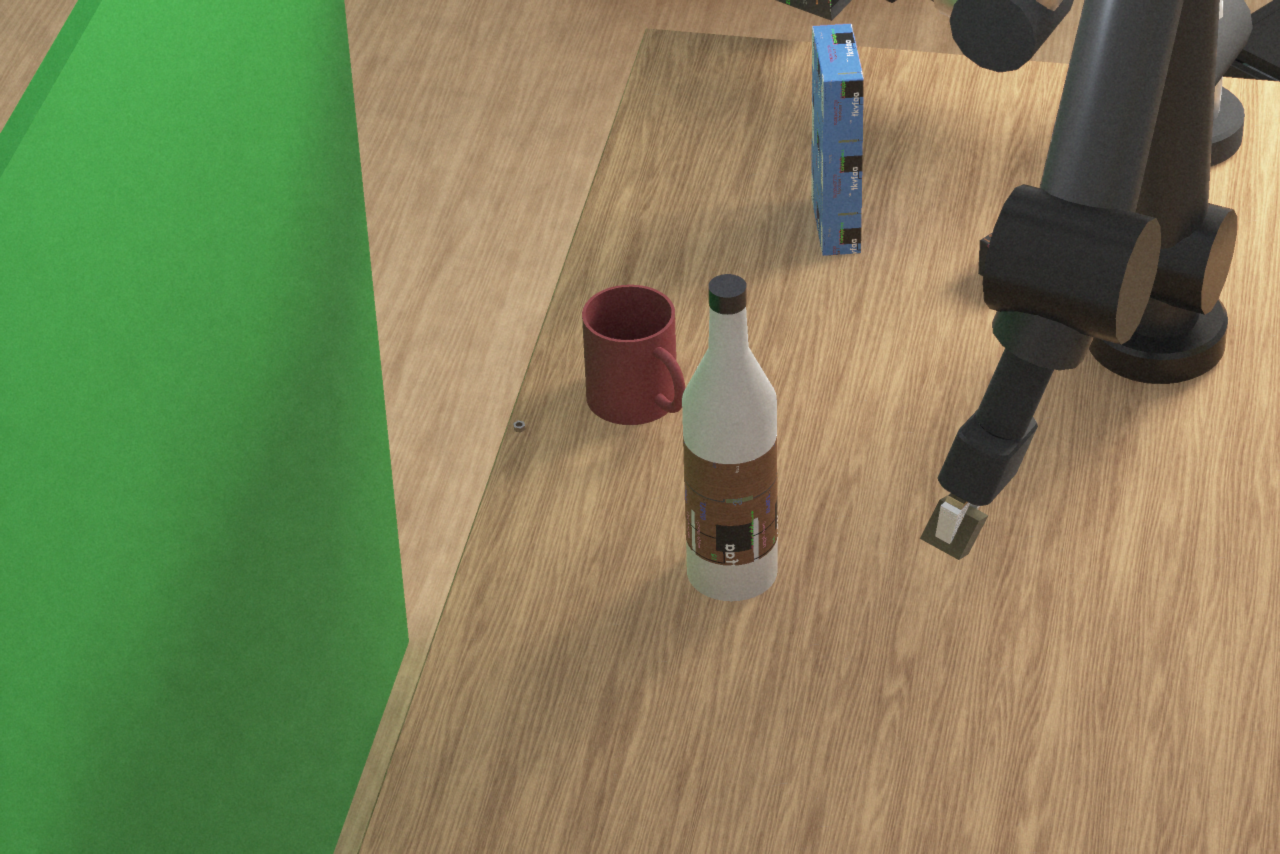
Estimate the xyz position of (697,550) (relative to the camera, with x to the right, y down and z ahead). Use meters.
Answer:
(0.047, 0.102, 2.806)

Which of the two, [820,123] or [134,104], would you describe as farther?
[820,123]

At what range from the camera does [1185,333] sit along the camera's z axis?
3.023 meters

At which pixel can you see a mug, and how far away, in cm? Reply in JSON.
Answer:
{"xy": [631, 355], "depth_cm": 295.2}

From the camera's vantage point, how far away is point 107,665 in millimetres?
3003

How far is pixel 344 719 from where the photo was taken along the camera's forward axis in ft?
12.686

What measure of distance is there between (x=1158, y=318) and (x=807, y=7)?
0.611 metres

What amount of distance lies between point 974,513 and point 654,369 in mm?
444

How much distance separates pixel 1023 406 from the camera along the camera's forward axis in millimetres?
2543

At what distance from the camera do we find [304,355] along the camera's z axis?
354.0 cm

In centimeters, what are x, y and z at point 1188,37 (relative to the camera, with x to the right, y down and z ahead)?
(44.8, -31.8, 278.6)

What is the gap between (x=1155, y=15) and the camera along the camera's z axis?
99.99 inches

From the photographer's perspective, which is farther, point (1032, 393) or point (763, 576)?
point (763, 576)

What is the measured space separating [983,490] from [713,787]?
12.85 inches

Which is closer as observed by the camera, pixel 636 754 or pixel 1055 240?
pixel 1055 240

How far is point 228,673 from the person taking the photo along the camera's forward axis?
11.098 feet

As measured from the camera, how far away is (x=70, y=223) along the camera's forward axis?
2.790 meters

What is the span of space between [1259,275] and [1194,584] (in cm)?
43.0
